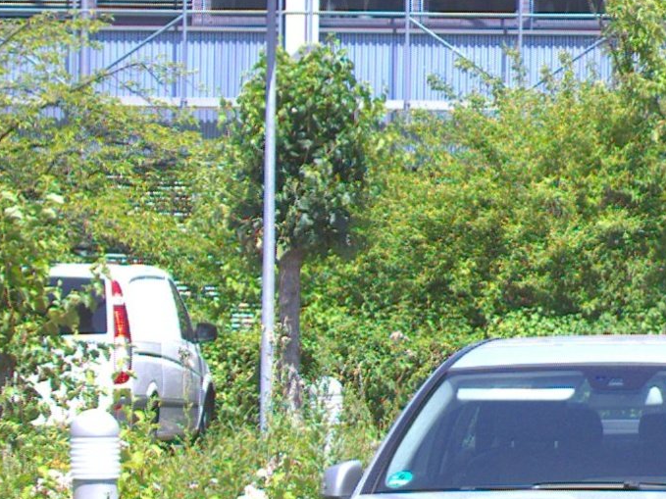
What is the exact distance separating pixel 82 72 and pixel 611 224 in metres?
7.64

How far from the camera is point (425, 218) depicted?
120 feet

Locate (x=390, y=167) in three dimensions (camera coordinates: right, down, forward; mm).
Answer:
(541, -762, 31408)

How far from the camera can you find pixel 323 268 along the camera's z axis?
103ft

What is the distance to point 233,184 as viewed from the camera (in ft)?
119

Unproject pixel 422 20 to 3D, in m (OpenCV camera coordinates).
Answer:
(1.22, -3.11, 45.98)

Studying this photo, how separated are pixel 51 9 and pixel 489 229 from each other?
12.0 meters

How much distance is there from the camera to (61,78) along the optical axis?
3790 cm

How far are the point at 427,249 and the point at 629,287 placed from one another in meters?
2.39

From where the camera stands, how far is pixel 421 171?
36.9 meters

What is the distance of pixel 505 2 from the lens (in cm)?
5060

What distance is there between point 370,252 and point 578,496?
21.7m

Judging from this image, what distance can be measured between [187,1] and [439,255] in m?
17.9

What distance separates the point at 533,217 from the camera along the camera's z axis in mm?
34690

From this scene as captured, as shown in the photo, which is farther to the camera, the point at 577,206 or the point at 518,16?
the point at 518,16

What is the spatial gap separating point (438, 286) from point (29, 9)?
39.8 ft

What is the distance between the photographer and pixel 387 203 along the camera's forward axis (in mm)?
31265

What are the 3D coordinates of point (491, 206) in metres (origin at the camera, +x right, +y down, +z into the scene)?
(1.66, -0.45, 35.14)

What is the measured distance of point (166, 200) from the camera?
125ft
